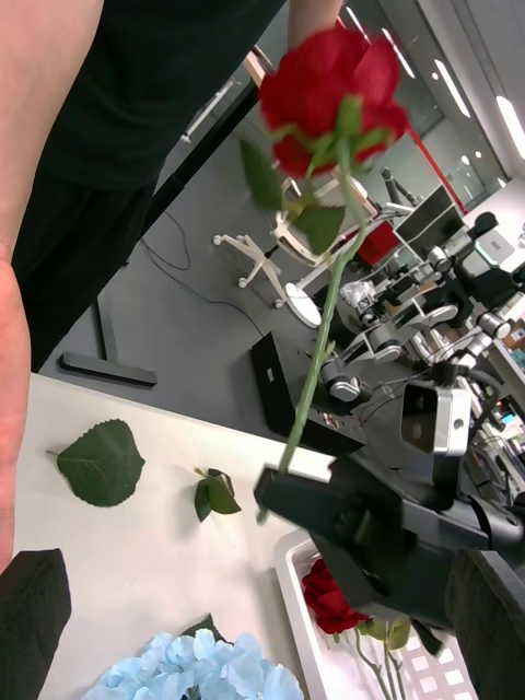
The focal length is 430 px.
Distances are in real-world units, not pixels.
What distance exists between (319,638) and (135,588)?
0.26 metres

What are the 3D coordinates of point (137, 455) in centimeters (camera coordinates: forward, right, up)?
(49.5, -14.2, -12.2)

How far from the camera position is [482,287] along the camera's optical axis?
202.2 cm

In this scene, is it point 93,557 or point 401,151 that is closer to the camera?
point 93,557

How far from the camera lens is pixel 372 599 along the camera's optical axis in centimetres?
21.5

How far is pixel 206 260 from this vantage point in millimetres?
2912

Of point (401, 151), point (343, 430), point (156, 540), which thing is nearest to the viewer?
point (156, 540)

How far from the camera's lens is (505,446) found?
281.8 cm

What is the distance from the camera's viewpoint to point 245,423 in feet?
6.92

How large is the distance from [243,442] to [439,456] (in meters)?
0.45

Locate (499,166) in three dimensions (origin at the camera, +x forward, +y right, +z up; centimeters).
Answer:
(563.0, 317.0, 243.5)

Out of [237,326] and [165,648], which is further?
[237,326]

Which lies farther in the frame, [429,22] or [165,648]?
[429,22]

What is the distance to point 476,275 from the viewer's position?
2.06 metres

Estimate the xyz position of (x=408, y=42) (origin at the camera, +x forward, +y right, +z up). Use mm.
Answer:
(4838, 1692, 3521)

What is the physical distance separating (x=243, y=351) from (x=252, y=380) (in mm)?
206

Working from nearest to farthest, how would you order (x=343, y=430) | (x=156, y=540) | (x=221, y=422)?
1. (x=156, y=540)
2. (x=221, y=422)
3. (x=343, y=430)

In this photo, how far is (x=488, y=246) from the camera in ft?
6.69

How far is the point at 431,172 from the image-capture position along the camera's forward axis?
18.517ft

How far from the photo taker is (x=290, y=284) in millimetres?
3742

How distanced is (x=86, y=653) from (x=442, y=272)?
7.757ft

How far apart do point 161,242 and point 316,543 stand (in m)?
2.53

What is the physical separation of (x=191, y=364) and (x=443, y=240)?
6.793ft
